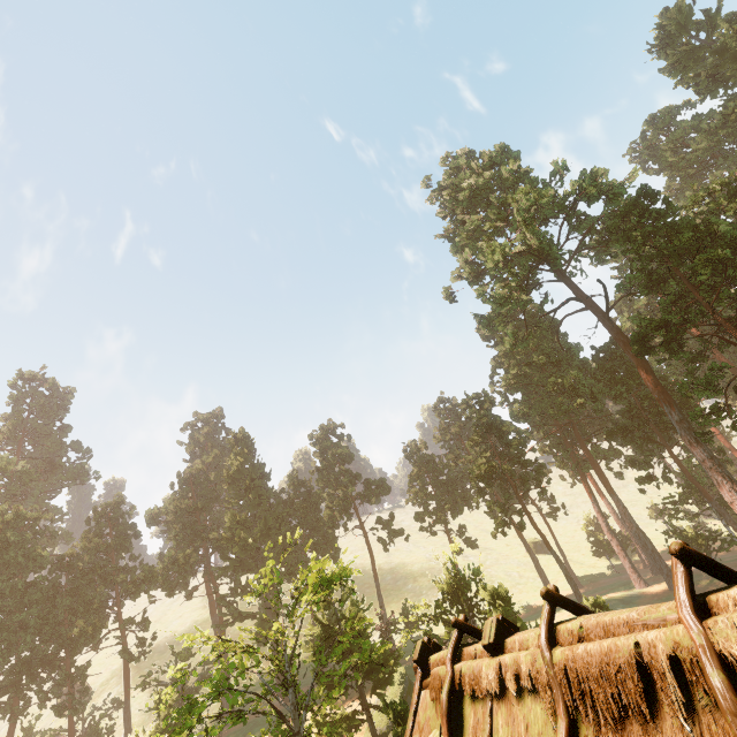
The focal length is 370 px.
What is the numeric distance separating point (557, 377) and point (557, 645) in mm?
44553

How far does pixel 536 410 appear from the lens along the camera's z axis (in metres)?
44.5

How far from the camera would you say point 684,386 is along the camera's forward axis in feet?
87.8

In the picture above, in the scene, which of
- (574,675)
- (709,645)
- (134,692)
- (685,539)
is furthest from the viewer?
(134,692)

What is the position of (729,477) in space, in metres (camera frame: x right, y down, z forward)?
(26.41, 7.96, 26.95)

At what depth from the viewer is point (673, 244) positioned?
87.8 feet

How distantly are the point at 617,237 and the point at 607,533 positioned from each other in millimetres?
31216

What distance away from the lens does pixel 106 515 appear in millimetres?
50062

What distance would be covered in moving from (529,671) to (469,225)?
42.3 metres

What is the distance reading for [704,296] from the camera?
90.9 feet

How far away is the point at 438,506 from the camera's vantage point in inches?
1959

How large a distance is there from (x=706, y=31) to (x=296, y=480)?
91.3 m

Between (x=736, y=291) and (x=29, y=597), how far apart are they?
65779mm

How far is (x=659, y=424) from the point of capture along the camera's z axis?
37031mm

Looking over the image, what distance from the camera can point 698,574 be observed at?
118ft

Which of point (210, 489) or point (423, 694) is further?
point (210, 489)

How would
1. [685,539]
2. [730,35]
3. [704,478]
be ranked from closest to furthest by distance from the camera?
1. [685,539]
2. [704,478]
3. [730,35]

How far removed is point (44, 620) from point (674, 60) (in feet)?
359

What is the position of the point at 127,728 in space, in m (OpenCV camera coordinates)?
(-25.08, 37.41, 38.31)

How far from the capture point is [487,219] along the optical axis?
137 ft

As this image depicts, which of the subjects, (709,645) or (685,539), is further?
(685,539)

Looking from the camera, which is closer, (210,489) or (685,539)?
(685,539)

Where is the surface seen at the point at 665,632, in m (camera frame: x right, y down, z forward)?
(2.52, 2.25, 3.14)
